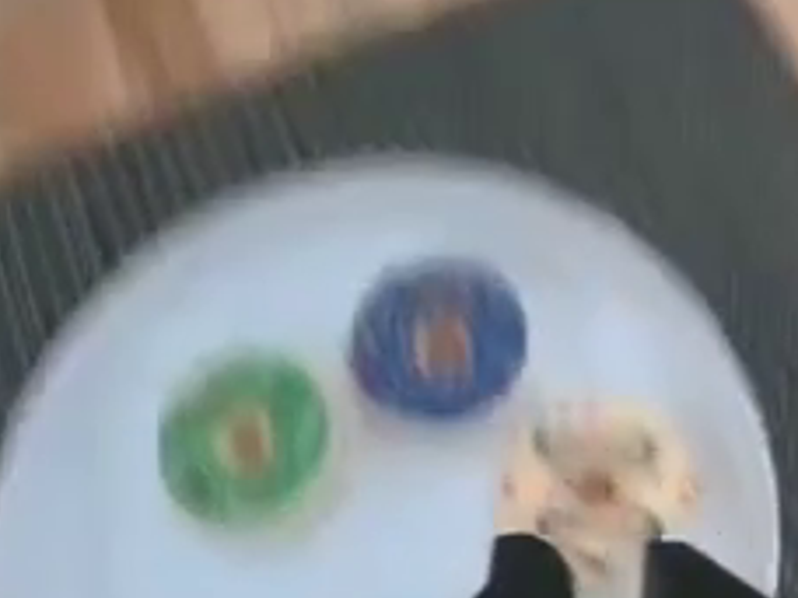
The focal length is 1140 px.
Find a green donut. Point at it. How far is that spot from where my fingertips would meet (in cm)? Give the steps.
Where the fingertips would meet: pixel (614, 583), depth ≈ 10.9 cm
Green donut: pixel (250, 417), depth ≈ 29.1 cm
Forward = object depth - fingertip depth = 29.1 - 10.9 = 18.2 cm
Right of the fingertips ≈ -7.6 cm
Down from the fingertips ≈ -1.1 cm
Total distance = √(forward² + right² + down²) = √(18.2² + (-7.6)² + (-1.1)²) = 19.8 cm
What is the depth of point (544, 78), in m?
0.34
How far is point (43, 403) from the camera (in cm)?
29.5
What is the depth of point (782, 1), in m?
0.34
